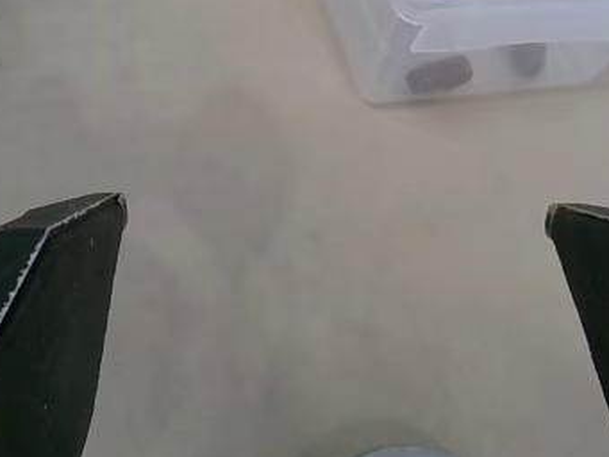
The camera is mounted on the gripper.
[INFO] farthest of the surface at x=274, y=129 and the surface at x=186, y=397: The surface at x=274, y=129.
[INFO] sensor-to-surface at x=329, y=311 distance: 17.9 cm.
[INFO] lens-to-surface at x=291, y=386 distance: 16.7 cm.
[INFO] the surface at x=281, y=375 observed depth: 16.7 cm.
